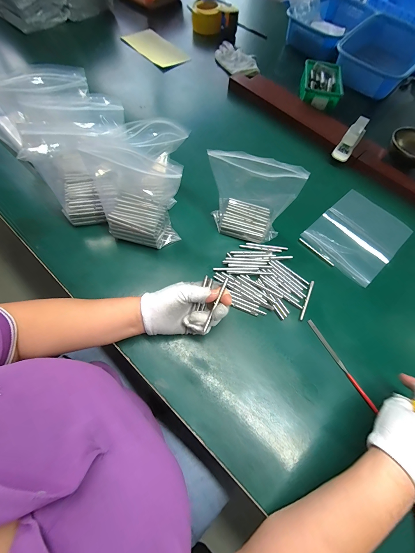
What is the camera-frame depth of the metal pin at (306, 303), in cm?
43.0
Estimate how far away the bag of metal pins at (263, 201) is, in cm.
41.7
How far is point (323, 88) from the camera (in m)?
0.641
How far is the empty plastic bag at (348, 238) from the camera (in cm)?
50.0
